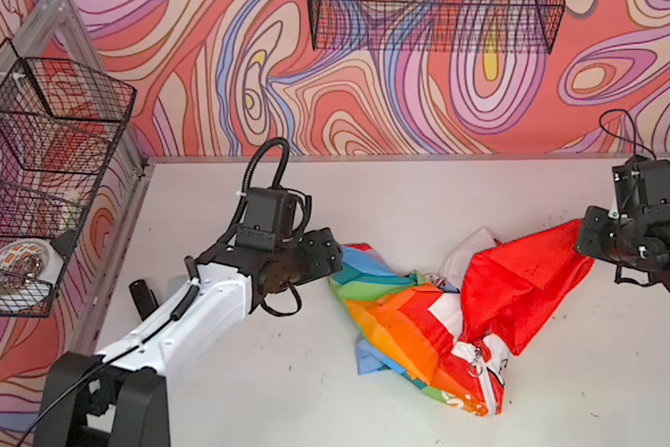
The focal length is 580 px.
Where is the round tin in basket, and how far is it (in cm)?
(25, 269), 71.7 cm
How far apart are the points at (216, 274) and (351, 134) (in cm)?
66.2
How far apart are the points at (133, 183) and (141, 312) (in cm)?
39.3
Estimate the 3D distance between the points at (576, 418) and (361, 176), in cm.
64.6
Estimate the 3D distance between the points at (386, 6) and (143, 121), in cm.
55.1
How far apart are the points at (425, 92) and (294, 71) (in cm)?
25.7
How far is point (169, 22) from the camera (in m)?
1.02
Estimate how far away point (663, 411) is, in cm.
88.8
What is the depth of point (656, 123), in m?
1.21
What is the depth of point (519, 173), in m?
1.20
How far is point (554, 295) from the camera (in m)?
0.85
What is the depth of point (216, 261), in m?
0.64
